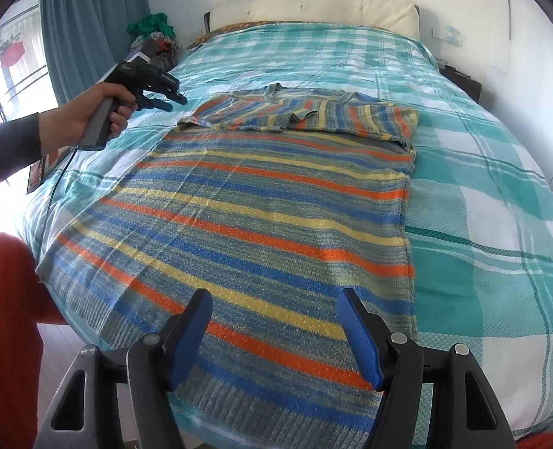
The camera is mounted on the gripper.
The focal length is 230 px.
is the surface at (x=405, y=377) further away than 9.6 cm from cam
no
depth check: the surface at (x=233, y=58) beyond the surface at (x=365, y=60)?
yes
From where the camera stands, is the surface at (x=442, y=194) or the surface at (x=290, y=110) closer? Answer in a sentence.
Between the surface at (x=290, y=110) and the surface at (x=442, y=194), the nearer to the camera turns out to be the surface at (x=442, y=194).
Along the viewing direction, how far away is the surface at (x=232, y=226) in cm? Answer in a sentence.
The distance between the lens and the surface at (x=232, y=226) is 19.4 cm.
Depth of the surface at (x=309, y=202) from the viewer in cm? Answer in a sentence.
The surface at (x=309, y=202) sits 20.4 cm from the camera.
